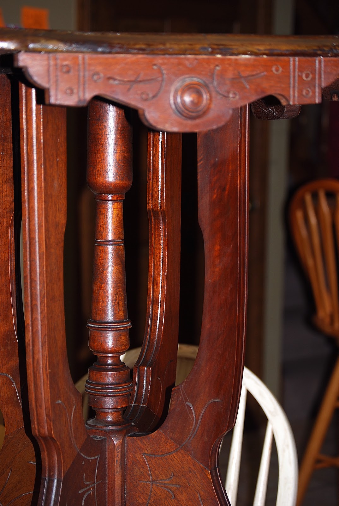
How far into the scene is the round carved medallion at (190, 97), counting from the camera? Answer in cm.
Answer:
93.9
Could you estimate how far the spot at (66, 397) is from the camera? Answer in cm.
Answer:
106.1
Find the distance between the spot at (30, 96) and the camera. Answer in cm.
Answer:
98.6
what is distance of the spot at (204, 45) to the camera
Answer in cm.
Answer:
93.3
